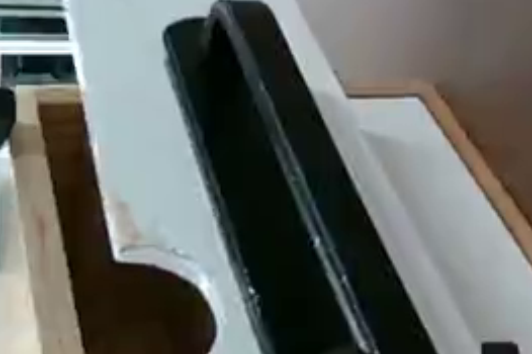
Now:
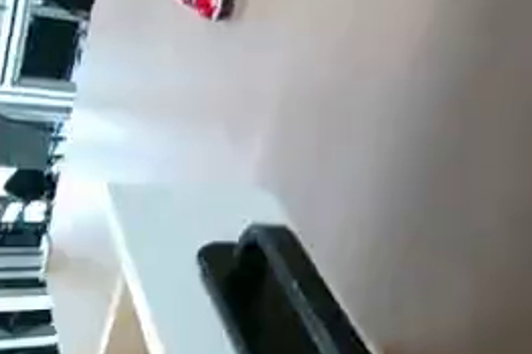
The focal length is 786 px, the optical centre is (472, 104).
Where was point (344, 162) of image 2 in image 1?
out of view
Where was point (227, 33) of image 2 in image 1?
out of view
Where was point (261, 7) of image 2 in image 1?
out of view
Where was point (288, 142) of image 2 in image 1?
out of view
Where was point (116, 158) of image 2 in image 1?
out of view
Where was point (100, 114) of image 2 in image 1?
out of view
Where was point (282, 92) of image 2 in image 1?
out of view
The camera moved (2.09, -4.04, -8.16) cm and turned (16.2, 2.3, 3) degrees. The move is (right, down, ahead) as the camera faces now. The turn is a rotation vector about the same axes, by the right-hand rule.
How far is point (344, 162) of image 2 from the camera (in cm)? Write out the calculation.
In image 1: out of view, so can't triangulate
Estimated depth ≈ 56.6 cm
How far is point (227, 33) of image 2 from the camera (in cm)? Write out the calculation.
In image 1: out of view, so can't triangulate
Estimated depth ≈ 77.4 cm
